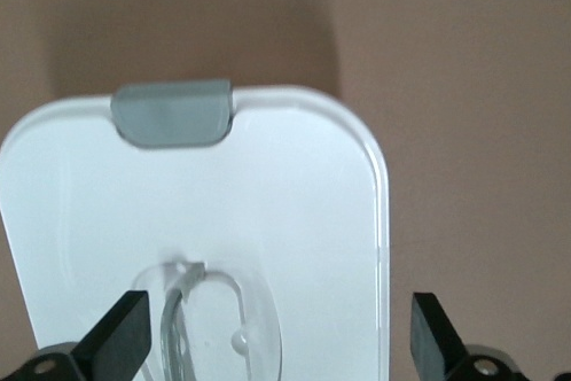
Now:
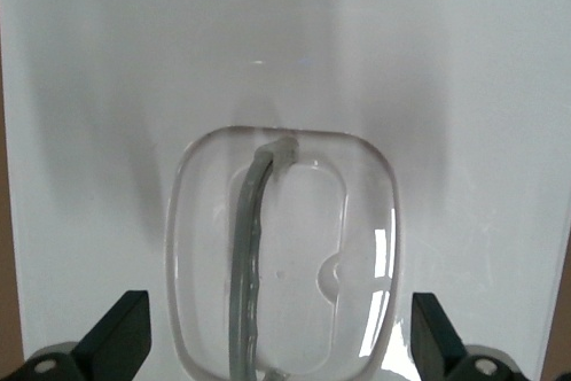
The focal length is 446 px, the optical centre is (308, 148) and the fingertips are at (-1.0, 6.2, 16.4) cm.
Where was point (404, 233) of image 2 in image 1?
[279, 314]
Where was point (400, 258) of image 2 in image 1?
[280, 328]
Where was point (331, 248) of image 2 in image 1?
[237, 325]
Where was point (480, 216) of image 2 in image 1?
[325, 301]
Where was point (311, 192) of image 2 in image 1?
[217, 296]
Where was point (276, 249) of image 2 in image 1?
[201, 329]
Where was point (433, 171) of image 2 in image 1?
[290, 278]
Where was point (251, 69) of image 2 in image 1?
[164, 231]
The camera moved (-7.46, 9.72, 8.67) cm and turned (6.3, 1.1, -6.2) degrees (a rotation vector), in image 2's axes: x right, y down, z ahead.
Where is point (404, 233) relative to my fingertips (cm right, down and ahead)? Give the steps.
Match in image 1: (279, 314)
Lens distortion: small
With the camera's turn undone = (279, 314) rotated by (-6.3, -1.1, 6.2) degrees = (247, 368)
Disparity in x = 247 - 404 = -157 px
Pixels from centre = 247 - 308 = -61 px
Depth = (focal length × move right - pixels from centre × move ahead) / disparity = (446 × (-7.46) - (-61) × 8.67) / (-157) = (-3327.16 - (-528.87)) / (-157) = -2798.29 / (-157) = 17.8 cm
Right of the camera = (x - centre x) × depth / focal length = (404 - 308) × 17.8 / 446 = 3.8 cm
Down from the camera = (y - centre y) × depth / focal length = (233 - 148) × 17.8 / 446 = 3.4 cm
From the fingertips = (right, down, depth) - fingertips = (3.8, 3.4, 17.8) - (-1.0, 6.2, 16.4) = (4.8, -2.8, 1.4) cm
Between the fingers? no
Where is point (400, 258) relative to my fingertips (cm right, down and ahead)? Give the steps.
Match in image 1: (280, 328)
Lens distortion: small
With the camera's turn undone = (280, 328) rotated by (-6.3, -1.1, 6.2) degrees = (247, 383)
Disparity in x = 247 - 400 = -153 px
Pixels from centre = 247 - 308 = -61 px
Depth = (focal length × move right - pixels from centre × move ahead) / disparity = (446 × (-7.46) - (-61) × 8.67) / (-153) = (-3327.16 - (-528.87)) / (-153) = -2798.29 / (-153) = 18.3 cm
Right of the camera = (x - centre x) × depth / focal length = (400 - 308) × 18.3 / 446 = 3.8 cm
Down from the camera = (y - centre y) × depth / focal length = (258 - 148) × 18.3 / 446 = 4.5 cm
From the fingertips = (right, down, depth) - fingertips = (3.8, 4.5, 18.3) - (-1.0, 6.2, 16.4) = (4.8, -1.7, 1.9) cm
Between the fingers? no
